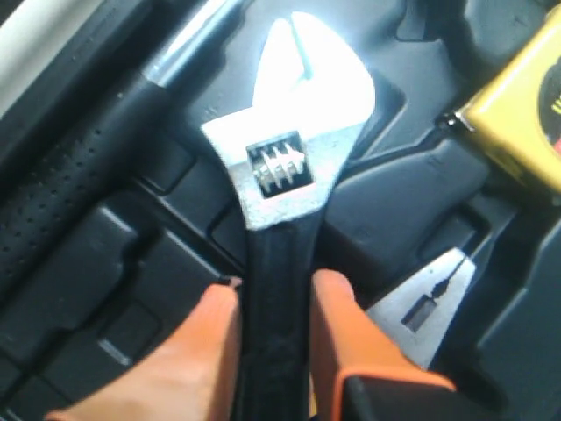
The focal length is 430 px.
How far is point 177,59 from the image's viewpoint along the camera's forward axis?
0.114 m

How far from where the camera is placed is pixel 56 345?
12.1 centimetres

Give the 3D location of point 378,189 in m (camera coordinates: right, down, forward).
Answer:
(0.026, -0.001, 0.115)

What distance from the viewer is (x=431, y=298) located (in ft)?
0.387

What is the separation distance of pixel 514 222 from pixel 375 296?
0.148ft

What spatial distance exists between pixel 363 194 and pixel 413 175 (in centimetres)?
1.4

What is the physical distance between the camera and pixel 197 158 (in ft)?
0.411

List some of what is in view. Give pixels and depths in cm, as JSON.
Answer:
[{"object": "adjustable wrench", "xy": [281, 211], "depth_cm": 10.9}]

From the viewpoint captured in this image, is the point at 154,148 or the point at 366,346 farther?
the point at 154,148

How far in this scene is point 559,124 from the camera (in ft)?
0.362

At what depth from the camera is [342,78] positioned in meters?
0.111

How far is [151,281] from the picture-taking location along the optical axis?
12.1 centimetres

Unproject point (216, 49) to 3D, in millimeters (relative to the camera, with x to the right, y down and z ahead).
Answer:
(-17, -38, 116)

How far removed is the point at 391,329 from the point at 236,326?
0.144 feet

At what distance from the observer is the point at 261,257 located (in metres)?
0.108

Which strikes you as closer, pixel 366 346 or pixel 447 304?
pixel 366 346

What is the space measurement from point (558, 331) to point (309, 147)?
8.0cm
